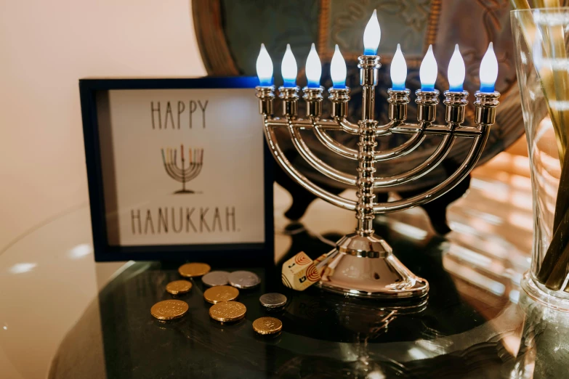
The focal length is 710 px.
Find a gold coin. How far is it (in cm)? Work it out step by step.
Position in the image: (169, 309)
Opposite edges: (150, 311), (188, 307)
Apparent size = sqrt((188 - 150)^2 + (311 - 307)^2) = 38 px
Physical size ≈ 3.8 cm
Depth = focal length * physical size / apparent size = 710 * 3.8 / 38 = 71.0 cm
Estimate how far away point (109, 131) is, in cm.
83.3
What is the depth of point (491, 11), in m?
0.91
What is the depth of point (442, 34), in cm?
92.6
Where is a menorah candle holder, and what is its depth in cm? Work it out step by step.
Position in the image: (365, 247)
Opposite edges: (362, 297), (378, 57)
Apparent size = sqrt((378 - 362)^2 + (297 - 57)^2) = 241 px
Physical size ≈ 25.7 cm
Depth = focal length * physical size / apparent size = 710 * 25.7 / 241 = 75.7 cm
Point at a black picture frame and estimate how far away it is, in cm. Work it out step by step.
Position in the image: (98, 193)
Opposite edges: (85, 78), (230, 264)
Apparent size = sqrt((230 - 85)^2 + (264 - 78)^2) = 236 px
Physical size ≈ 27.7 cm
Depth = focal length * physical size / apparent size = 710 * 27.7 / 236 = 83.3 cm
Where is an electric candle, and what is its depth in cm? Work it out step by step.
Position in the image: (488, 70)
Opposite edges: (487, 92), (491, 42)
Apparent size = sqrt((491 - 487)^2 + (92 - 42)^2) = 50 px
Physical size ≈ 4.9 cm
Depth = focal length * physical size / apparent size = 710 * 4.9 / 50 = 69.6 cm
